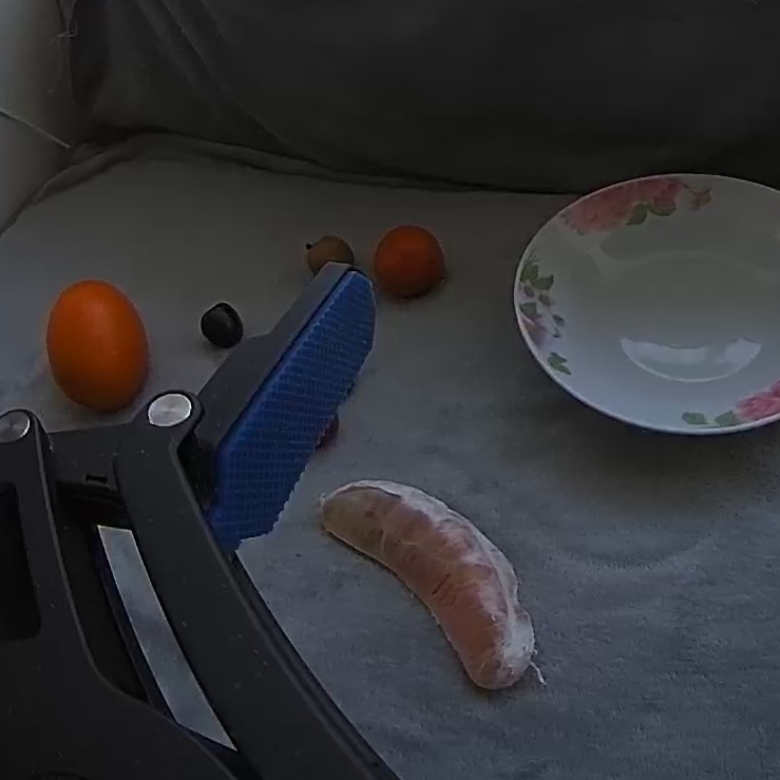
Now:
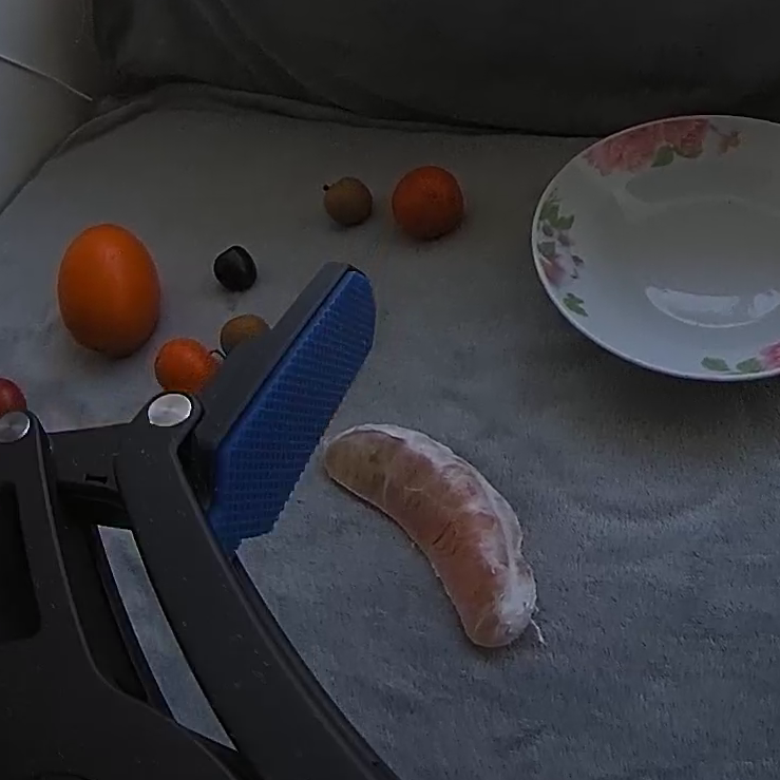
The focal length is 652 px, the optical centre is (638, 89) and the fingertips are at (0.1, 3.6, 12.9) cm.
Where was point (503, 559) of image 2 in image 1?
[502, 606]
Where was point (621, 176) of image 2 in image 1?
[596, 236]
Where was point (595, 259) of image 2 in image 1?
[575, 317]
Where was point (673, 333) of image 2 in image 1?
[653, 388]
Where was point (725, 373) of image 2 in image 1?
[704, 426]
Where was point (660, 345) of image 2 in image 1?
[640, 401]
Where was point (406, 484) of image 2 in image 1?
[403, 539]
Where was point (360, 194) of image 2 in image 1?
[341, 252]
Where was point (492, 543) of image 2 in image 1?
[490, 592]
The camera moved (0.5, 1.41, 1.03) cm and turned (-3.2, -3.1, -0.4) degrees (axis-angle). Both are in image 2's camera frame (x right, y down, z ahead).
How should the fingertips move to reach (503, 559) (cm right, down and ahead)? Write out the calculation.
In image 1: (502, 606)
Lens distortion: too large to triangulate
Estimated depth ~ 17.2 cm
Right of the camera ~ -4.5 cm
Down from the camera ~ 15.6 cm
Offset = (right, down, depth) - fingertips = (-4.5, 15.6, 17.2) - (0.1, 3.6, 12.9) = (-4.6, 12.0, 4.3) cm
Would the fingertips close on that exact spot? no
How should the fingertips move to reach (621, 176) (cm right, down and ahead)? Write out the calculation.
In image 1: (596, 236)
Lens distortion: too large to triangulate
Estimated depth ~ 35.4 cm
Right of the camera = (x - centre x) * depth / focal length = (621 - 638) * 35.4 / 652 = -0.9 cm
Down from the camera = (y - centre y) * depth / focal length = (176 - 89) * 35.4 / 652 = 4.7 cm
Offset = (right, down, depth) - fingertips = (-0.9, 4.7, 35.4) - (0.1, 3.6, 12.9) = (-1.0, 1.1, 22.5) cm
Would the fingertips close on that exact spot? no
